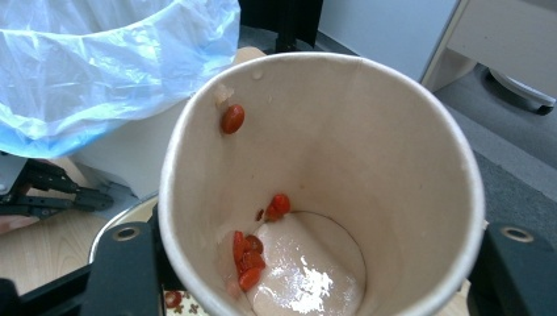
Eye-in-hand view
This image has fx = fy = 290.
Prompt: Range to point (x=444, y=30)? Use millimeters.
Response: 1267 millimeters.

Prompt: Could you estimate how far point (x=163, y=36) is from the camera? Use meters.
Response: 0.231 meters.

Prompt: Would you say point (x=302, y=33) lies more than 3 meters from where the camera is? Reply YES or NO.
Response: NO.

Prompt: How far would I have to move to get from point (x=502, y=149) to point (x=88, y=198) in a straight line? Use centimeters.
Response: 161.3 centimeters.

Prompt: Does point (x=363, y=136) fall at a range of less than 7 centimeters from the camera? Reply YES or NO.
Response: NO.

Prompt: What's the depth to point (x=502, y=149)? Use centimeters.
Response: 132.3 centimeters.

